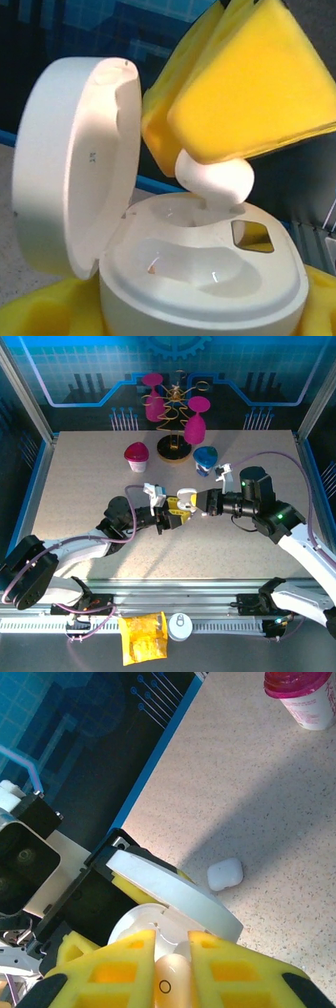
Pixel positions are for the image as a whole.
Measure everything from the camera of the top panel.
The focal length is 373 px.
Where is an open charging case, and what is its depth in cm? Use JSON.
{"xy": [202, 300], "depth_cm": 5.6}
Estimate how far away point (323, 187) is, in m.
0.69
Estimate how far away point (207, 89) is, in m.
0.08
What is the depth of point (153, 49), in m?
0.65
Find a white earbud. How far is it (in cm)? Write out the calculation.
Position in the image: (217, 179)
Edge pixels: (176, 175), (252, 187)
Apparent size = sqrt((252 - 176)**2 + (187 - 175)**2) = 77 px
True size ~ 1.9 cm
Distance from the camera = focal length * true size / apparent size = 373 * 1.9 / 77 = 9.2 cm
